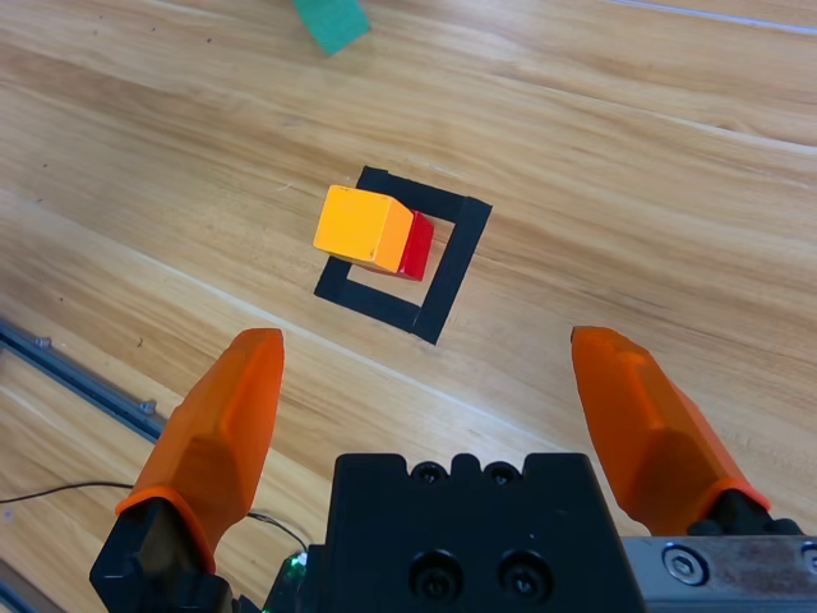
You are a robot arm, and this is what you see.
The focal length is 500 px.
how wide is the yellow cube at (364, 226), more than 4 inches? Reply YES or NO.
NO
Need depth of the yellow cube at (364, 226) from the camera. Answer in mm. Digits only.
279
